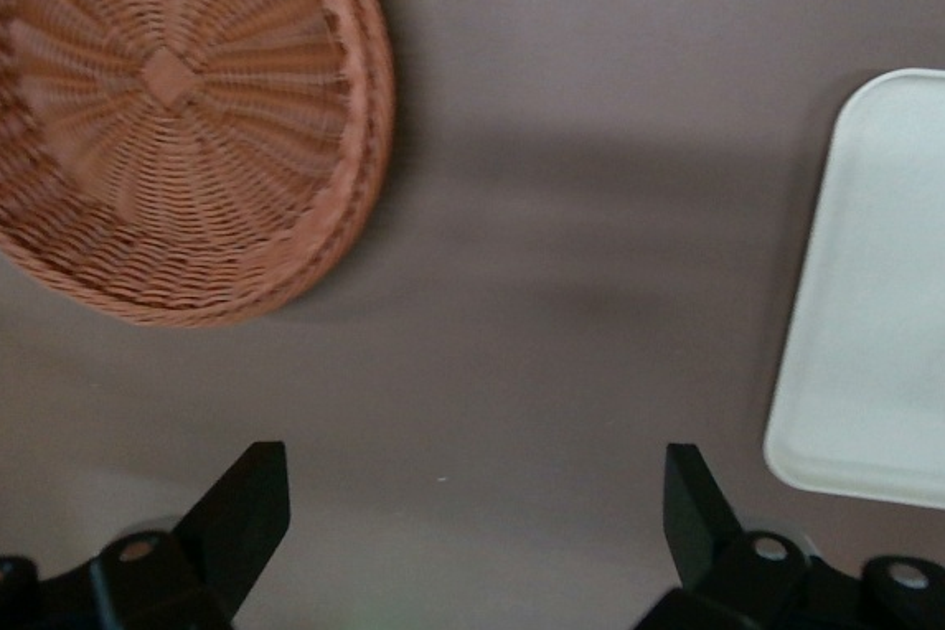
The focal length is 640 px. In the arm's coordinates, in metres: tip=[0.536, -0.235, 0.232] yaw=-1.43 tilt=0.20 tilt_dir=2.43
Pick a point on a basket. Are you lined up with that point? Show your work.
Basket: at (197, 68)
Spot straight below the gripper: (566, 216)
Gap right in the picture ≈ -0.217 m
Gap up in the picture ≈ 0.090 m
Picture right, in the arm's axes = (cos(yaw), sin(yaw)) = (cos(-1.43), sin(-1.43)) = (0.140, -0.990)
Picture up, in the arm's axes = (-sin(yaw), cos(yaw)) = (0.990, 0.140)
Move = gap right * picture right + gap up * picture up = -0.217 * (0.140, -0.990) + 0.090 * (0.990, 0.140) = (0.059, 0.227) m
Goal = tip + move = (0.536, -0.235) + (0.059, 0.227) = (0.595, -0.008) m
Length of the move = sqrt(0.059^2 + 0.227^2) = 0.235 m
Lined up (within 0.02 m)? 0.235 >= 0.02, so no
